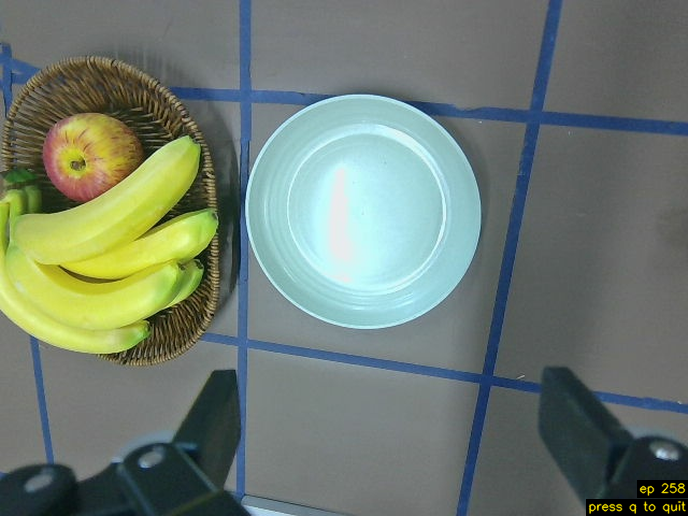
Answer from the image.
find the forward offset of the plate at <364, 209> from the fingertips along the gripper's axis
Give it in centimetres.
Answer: Around 28.2 cm
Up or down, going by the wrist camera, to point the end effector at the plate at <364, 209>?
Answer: Up
